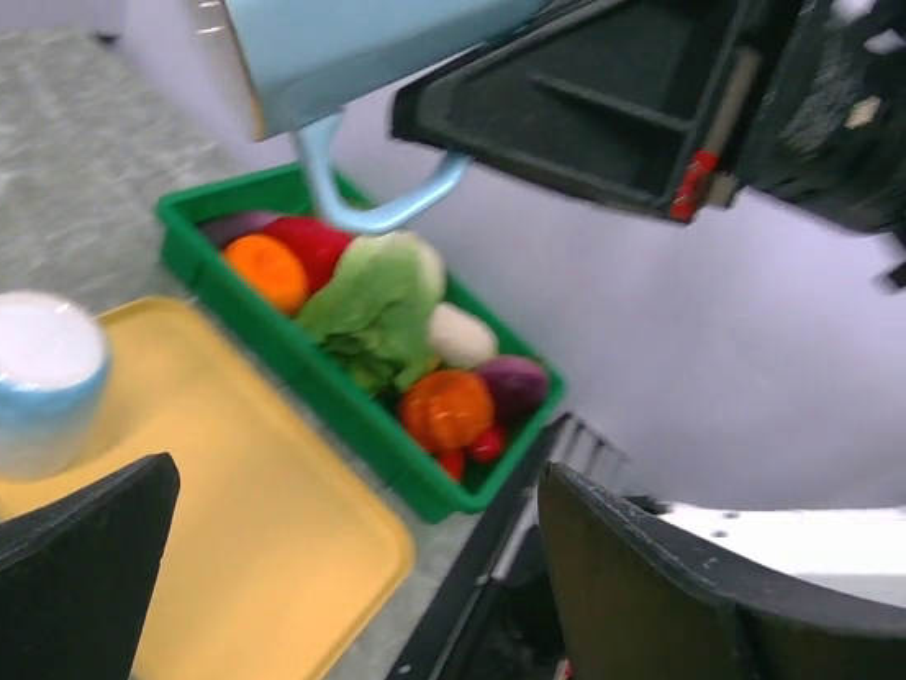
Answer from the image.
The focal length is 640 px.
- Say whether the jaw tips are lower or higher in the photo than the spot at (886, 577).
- higher
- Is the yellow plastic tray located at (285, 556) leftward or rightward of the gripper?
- left
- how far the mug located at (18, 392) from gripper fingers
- roughly 10.5 inches
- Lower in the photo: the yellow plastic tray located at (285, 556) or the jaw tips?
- the yellow plastic tray located at (285, 556)
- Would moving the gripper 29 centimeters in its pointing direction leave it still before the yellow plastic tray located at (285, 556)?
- no
